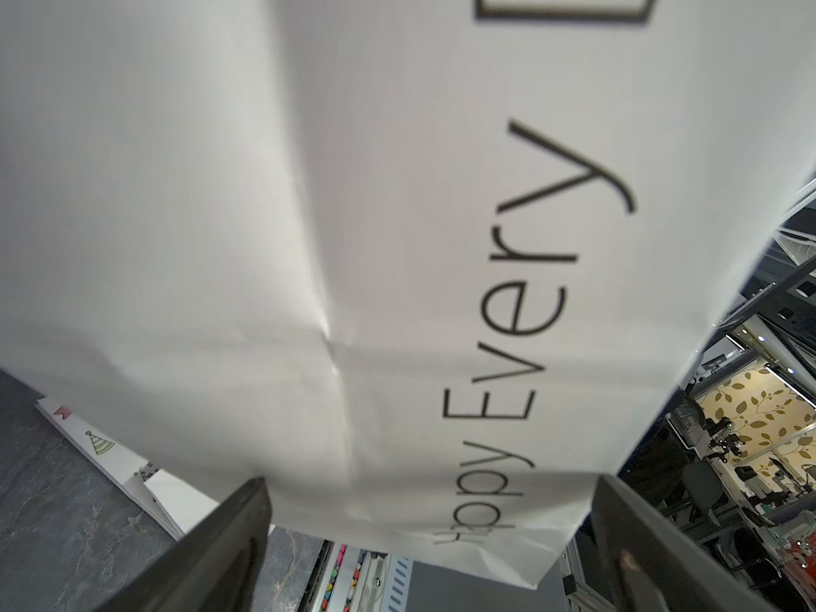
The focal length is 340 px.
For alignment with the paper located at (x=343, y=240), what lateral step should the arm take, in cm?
1.3 to the left
